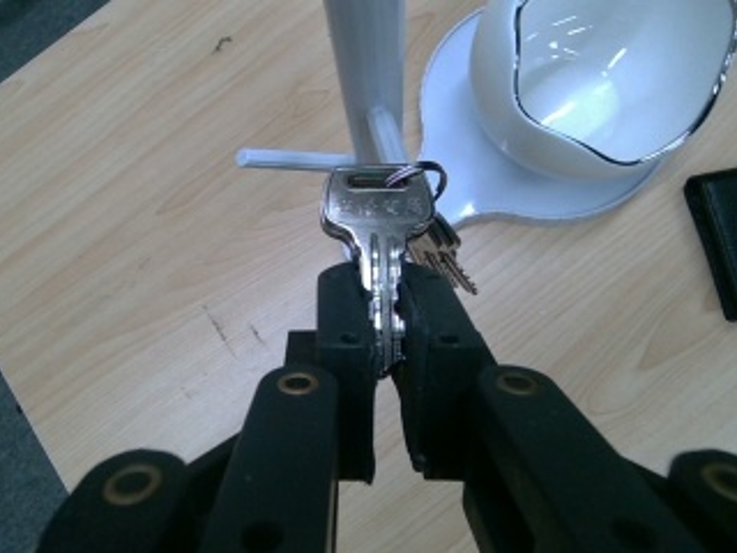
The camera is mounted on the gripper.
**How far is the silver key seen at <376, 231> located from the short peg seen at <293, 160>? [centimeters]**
8.9 centimeters.

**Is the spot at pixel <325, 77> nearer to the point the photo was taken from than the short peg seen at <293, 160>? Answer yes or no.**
No.

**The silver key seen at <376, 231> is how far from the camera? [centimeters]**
11.9 centimeters.

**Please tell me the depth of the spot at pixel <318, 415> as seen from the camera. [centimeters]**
6.7 centimeters.

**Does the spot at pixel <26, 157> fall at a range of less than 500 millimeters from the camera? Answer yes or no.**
Yes.

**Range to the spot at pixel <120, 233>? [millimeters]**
350 millimeters.

